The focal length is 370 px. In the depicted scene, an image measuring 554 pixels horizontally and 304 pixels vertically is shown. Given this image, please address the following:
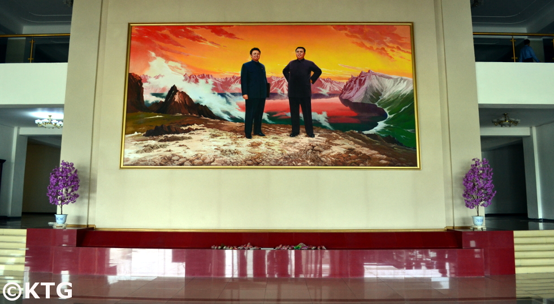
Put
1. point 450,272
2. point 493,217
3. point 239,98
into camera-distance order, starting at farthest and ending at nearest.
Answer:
point 493,217 → point 239,98 → point 450,272

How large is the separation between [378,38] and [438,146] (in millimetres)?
2773

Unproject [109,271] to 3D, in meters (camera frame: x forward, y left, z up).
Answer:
(6.93, 3.12, -2.23)

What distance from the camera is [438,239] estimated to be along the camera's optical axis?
7590 millimetres

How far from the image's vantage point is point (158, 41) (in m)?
8.52

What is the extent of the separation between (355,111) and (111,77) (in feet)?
18.2

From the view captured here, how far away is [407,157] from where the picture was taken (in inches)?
317

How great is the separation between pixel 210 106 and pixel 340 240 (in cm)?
402

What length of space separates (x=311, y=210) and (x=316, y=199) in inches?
10.6

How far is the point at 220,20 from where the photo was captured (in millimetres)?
8562

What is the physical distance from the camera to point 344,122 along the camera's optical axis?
816cm

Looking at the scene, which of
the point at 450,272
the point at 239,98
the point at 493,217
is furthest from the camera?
the point at 493,217

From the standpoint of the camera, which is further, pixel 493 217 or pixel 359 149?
pixel 493 217

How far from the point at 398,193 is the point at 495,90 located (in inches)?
136

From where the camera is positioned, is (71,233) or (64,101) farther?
(64,101)

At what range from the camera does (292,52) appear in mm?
8422

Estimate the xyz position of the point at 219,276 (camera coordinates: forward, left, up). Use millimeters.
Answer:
(6734, 1051, -2261)

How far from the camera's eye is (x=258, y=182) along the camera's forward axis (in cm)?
801

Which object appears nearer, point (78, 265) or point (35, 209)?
point (78, 265)

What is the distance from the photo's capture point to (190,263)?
6.82 meters

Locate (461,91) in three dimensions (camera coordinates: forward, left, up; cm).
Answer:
(823, -409, 133)

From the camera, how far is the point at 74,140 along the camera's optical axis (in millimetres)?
8242

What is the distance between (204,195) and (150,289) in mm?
2537
